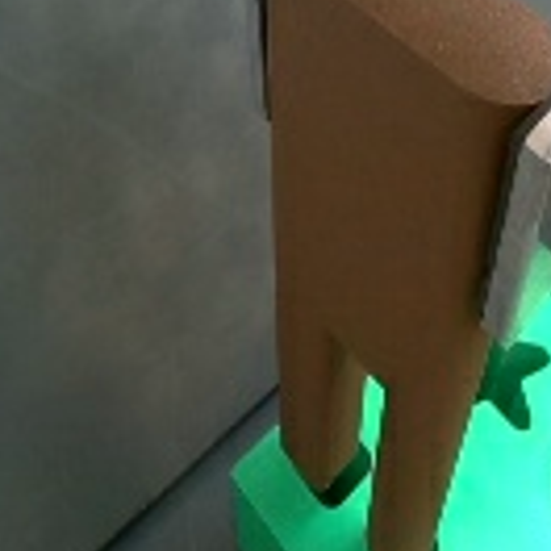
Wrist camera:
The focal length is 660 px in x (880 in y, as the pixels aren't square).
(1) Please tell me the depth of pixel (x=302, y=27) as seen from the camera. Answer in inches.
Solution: ~5.4 inches
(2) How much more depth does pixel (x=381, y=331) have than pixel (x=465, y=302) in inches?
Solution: ~0.9 inches
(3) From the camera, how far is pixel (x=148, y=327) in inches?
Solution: ~12.0 inches
